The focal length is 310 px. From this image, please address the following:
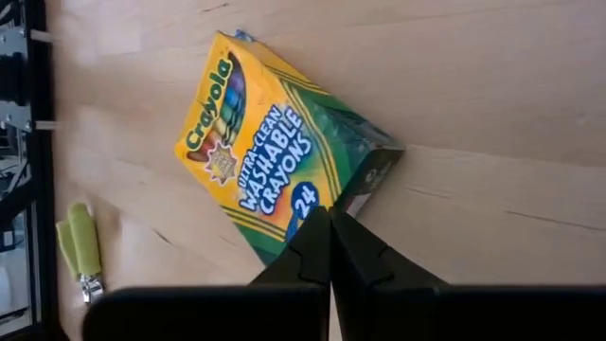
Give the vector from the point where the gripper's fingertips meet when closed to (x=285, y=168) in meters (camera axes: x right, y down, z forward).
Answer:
(-0.017, -0.019, 0.015)

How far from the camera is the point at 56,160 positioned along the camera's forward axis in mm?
400

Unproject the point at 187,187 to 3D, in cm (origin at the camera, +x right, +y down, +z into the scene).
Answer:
(-8.0, 1.3, 21.6)

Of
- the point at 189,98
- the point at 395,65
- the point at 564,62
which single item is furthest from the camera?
the point at 189,98

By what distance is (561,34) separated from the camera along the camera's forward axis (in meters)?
0.09

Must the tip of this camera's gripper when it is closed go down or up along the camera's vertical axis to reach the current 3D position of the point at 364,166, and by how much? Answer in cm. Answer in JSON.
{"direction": "up", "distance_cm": 1.9}

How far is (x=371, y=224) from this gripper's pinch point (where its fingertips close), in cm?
3.1

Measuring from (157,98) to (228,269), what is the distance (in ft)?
0.45

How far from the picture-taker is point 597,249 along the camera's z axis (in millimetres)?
90

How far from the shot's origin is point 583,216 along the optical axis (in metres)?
0.09

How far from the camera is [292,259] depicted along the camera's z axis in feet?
0.22

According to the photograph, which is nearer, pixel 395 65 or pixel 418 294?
pixel 418 294

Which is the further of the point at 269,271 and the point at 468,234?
the point at 468,234

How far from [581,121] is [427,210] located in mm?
54

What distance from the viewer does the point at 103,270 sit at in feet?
1.07

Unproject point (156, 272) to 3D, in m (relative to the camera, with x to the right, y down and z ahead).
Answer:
(-0.121, 0.087, 0.255)

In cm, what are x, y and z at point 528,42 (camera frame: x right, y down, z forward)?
(7.1, -4.0, 9.5)

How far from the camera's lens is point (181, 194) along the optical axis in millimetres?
223

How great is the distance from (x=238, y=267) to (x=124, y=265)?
0.17 meters

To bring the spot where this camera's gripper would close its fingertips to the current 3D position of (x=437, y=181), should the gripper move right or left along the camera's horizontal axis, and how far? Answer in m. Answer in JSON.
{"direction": "right", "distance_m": 0.041}

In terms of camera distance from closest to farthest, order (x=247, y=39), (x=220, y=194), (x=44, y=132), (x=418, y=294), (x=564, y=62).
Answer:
1. (x=418, y=294)
2. (x=564, y=62)
3. (x=220, y=194)
4. (x=247, y=39)
5. (x=44, y=132)

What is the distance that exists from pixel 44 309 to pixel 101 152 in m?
0.31

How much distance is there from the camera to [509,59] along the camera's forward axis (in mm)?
99

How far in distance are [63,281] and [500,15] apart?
548 mm

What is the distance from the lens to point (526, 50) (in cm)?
9.6

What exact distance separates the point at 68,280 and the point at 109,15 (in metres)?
0.34
